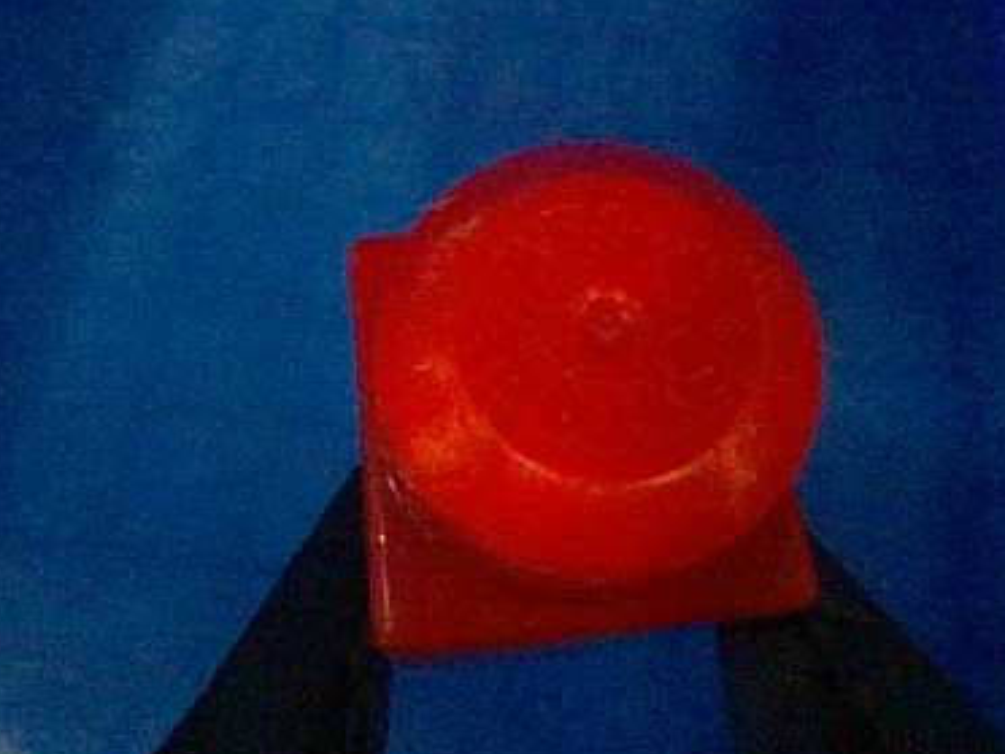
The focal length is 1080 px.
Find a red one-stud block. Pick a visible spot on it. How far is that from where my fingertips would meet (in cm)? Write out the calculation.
Where the fingertips would meet: at (544, 494), depth ~ 10.1 cm
Red one-stud block: at (590, 341), depth ~ 7.1 cm
Ahead = object depth - fingertip depth = 7.1 - 10.1 = -3.0 cm
Right of the fingertips ~ 0.0 cm
Down from the fingertips ~ -1.7 cm
Straight-line distance = sqrt(ahead**2 + right**2 + down**2) = sqrt((-3.0)**2 + 0.0**2 + (-1.7)**2) = 3.4 cm
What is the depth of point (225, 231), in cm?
28.4
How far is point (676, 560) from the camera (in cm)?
6.8
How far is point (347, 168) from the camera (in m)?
0.29
